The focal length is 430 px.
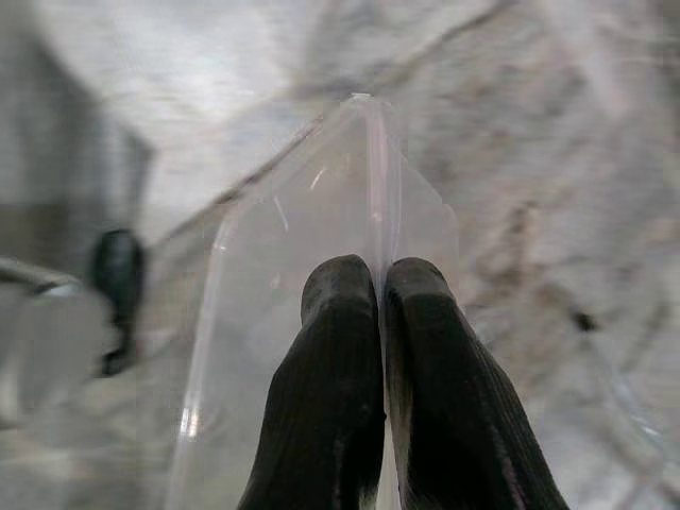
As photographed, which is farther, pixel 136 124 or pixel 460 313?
pixel 136 124

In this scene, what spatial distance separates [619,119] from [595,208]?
0.592 ft

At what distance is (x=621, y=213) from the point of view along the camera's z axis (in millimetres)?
829

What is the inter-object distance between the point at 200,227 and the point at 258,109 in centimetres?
18.7

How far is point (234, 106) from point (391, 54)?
0.262m

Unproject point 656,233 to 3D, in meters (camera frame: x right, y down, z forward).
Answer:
(0.634, -0.036, 0.852)

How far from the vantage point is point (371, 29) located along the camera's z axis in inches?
25.66

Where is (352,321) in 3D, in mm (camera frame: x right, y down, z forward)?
(2, 11, 68)

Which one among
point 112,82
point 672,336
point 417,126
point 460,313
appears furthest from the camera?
point 672,336

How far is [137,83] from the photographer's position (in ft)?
1.868

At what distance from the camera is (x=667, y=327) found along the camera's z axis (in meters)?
0.869

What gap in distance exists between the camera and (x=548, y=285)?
0.798 m

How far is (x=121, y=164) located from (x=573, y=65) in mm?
795

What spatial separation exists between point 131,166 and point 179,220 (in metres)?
0.094

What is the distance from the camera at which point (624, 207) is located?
83.0 cm

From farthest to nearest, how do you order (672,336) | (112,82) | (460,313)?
1. (672,336)
2. (112,82)
3. (460,313)

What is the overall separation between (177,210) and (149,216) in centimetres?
3.8

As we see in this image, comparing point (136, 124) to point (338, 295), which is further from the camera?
point (136, 124)

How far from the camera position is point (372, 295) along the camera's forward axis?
3.18 inches

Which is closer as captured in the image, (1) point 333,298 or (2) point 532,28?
(1) point 333,298

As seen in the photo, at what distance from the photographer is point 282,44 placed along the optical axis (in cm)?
61.4

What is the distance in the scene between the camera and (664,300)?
2.835 ft

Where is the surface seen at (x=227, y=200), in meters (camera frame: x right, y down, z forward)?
(-0.158, -0.071, 0.603)
